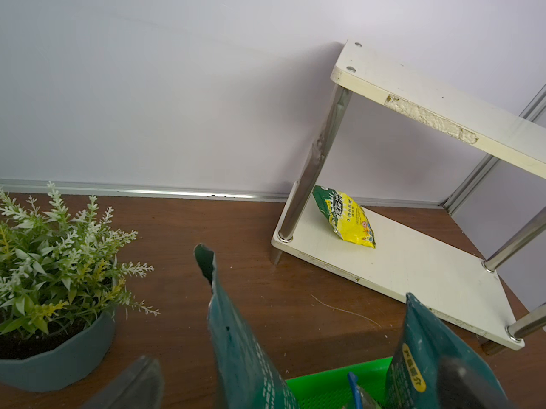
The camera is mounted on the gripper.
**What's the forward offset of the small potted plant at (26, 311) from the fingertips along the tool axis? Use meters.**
about 0.103 m

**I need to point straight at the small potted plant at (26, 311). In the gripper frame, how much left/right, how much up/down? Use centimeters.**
left: 21.3 cm, down: 8.8 cm

